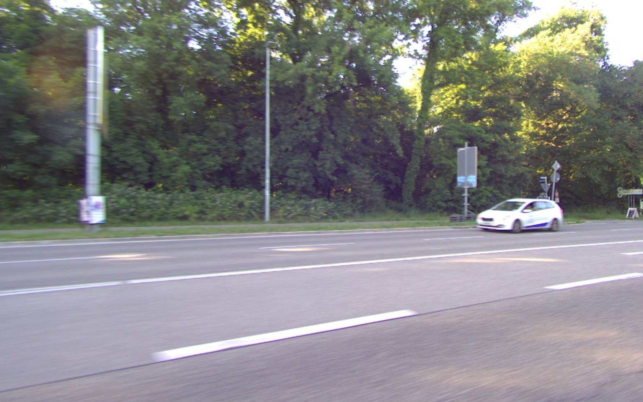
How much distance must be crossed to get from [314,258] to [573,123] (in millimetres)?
35330

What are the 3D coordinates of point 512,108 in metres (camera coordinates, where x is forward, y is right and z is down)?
(28.24, 13.74, -6.36)

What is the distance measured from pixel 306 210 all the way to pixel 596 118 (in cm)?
2875

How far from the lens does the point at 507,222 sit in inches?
698

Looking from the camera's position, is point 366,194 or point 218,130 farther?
point 366,194

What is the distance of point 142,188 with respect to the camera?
19824 millimetres

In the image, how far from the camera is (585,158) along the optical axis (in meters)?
35.4

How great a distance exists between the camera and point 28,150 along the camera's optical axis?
16965 millimetres

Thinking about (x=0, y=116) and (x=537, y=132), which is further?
(x=537, y=132)

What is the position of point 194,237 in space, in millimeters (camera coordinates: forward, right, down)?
(13431, -4115, 1139)

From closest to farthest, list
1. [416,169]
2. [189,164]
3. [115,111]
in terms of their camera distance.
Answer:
[115,111], [189,164], [416,169]

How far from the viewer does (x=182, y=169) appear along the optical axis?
20118 millimetres

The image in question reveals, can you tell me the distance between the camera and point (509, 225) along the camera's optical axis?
57.0ft

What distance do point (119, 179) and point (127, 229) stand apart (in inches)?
232

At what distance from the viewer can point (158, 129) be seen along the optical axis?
22.5 m

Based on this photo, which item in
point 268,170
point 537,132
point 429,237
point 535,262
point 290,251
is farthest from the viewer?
point 537,132

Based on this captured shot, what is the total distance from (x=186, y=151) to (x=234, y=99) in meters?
4.88

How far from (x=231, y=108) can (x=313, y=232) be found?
11.5 meters

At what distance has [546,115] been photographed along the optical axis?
127 feet

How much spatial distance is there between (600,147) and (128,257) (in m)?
39.0

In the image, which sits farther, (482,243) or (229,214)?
(229,214)

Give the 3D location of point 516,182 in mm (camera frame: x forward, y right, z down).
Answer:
(29172, 14455, -1308)

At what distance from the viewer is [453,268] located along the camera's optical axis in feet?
26.4
